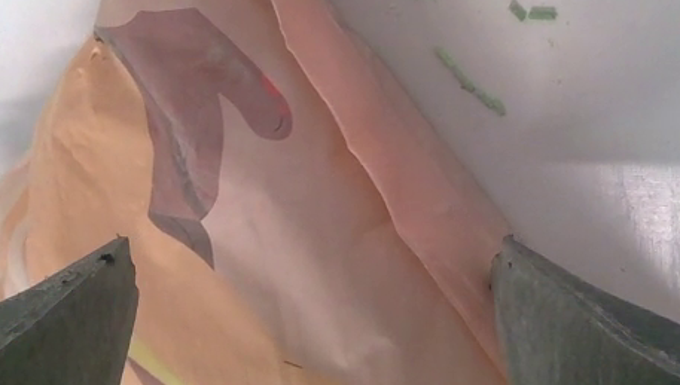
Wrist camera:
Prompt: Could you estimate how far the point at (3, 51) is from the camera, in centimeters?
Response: 27.7

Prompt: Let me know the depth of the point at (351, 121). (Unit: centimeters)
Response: 14.7

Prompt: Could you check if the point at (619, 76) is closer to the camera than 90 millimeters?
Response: No

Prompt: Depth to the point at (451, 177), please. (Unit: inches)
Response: 6.6

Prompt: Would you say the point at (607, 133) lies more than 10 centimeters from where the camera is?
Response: Yes

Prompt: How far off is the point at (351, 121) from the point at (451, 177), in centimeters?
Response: 3.5

